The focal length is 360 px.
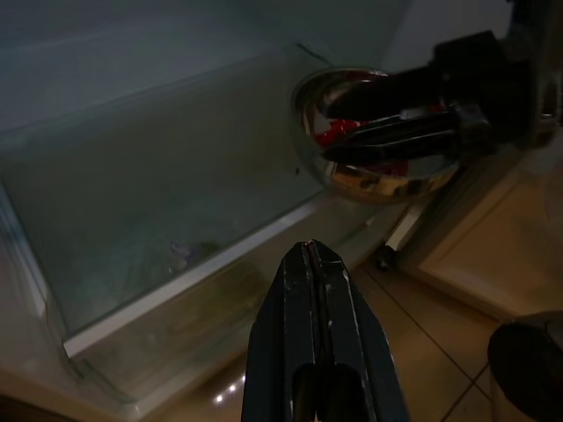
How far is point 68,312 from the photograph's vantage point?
1.012ft

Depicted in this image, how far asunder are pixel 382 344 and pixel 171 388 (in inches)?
19.23

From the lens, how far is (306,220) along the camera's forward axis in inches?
14.54

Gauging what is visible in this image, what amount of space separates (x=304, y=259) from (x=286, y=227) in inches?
10.15

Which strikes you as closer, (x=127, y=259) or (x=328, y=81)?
(x=328, y=81)

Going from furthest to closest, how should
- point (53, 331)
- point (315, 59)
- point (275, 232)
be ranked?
point (315, 59) → point (275, 232) → point (53, 331)

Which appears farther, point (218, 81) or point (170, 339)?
point (218, 81)

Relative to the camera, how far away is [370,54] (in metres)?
0.473

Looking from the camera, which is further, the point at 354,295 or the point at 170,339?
the point at 170,339

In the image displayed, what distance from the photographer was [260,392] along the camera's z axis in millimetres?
63

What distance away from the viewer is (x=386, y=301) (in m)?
0.707

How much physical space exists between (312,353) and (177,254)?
0.456 meters

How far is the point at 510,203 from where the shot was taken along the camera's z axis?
46.4 cm

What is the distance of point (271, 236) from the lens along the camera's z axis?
34.2 cm

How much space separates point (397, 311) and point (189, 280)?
1.683ft

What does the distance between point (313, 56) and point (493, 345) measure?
457 mm

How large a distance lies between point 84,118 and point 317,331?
45.6 cm

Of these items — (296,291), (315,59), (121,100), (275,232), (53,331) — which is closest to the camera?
(296,291)

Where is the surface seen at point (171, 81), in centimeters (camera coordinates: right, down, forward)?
(-15.3, -17.3, 48.5)

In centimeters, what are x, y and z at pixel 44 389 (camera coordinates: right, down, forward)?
(-14.8, 11.2, 22.1)

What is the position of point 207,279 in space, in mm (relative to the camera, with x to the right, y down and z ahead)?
(-68, 62, 317)

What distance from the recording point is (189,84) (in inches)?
19.60

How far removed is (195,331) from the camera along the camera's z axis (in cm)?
41.8
